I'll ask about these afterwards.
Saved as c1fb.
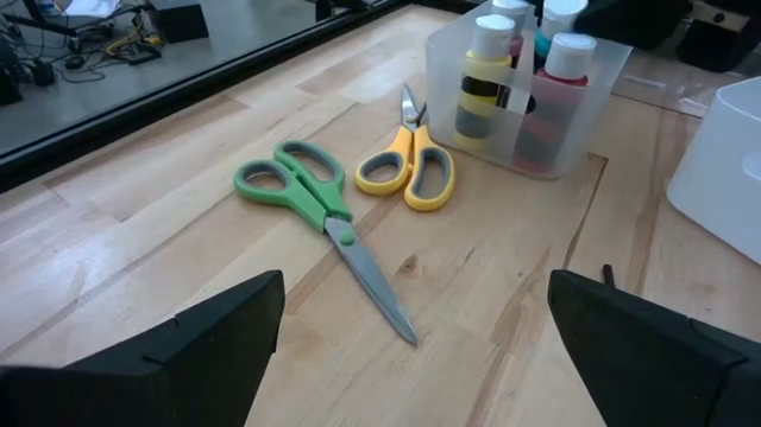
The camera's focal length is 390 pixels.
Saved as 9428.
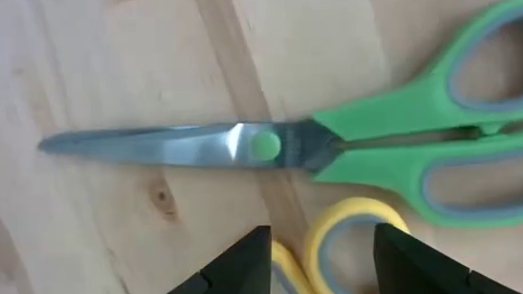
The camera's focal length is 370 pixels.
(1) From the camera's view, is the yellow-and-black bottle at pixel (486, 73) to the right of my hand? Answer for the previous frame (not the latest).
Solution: Yep.
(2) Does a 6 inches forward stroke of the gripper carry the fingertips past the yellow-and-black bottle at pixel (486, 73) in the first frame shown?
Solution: Nope.
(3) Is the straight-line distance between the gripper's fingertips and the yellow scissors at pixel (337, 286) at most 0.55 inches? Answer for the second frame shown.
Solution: Nope.
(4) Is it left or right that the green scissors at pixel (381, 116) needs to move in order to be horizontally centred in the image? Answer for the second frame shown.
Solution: left
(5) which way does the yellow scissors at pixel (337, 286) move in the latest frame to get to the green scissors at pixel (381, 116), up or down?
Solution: up
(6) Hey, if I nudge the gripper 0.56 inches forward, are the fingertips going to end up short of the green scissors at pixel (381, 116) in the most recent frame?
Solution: Yep.
